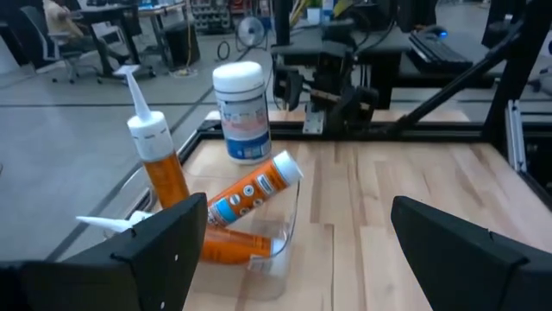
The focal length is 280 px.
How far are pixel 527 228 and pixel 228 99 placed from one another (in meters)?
0.562

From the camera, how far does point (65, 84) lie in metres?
4.022

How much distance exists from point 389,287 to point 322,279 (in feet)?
0.311

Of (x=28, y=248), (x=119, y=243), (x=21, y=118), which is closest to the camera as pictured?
(x=119, y=243)

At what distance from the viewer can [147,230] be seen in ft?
0.239

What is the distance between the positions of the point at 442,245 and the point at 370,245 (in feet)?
1.320

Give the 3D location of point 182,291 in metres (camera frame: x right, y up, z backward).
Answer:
(-0.029, -0.040, -0.084)

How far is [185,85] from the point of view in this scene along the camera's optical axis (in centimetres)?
359.5

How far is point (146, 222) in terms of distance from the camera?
78 millimetres

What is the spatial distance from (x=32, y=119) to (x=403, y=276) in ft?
13.132

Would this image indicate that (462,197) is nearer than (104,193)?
Yes

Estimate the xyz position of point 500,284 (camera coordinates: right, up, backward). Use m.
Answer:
(0.050, -0.029, -0.062)

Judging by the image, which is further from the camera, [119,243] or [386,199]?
[386,199]

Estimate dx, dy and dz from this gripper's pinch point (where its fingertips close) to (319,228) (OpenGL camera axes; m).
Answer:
(0.062, -0.104, -0.380)

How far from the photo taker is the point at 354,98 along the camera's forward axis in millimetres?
495

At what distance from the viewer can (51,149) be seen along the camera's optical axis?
2.532 meters

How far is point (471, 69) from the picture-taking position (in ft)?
1.866

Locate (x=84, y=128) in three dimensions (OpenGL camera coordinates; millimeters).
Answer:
(-1990, 306, -2834)

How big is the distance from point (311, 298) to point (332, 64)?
1.263ft

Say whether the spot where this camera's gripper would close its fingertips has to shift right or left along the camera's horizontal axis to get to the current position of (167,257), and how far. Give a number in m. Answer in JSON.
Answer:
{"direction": "left", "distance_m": 0.040}

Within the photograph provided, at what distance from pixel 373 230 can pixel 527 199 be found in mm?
292

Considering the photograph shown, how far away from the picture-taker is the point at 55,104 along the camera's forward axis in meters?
3.419

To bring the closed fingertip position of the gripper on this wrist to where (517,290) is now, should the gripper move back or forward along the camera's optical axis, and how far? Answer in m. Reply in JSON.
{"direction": "back", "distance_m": 0.051}

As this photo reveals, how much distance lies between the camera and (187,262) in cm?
8.7

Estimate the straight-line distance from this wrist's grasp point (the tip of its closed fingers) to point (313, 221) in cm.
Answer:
40.6

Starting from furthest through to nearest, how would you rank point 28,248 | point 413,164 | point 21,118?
point 21,118
point 28,248
point 413,164

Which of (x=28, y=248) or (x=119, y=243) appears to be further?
(x=28, y=248)
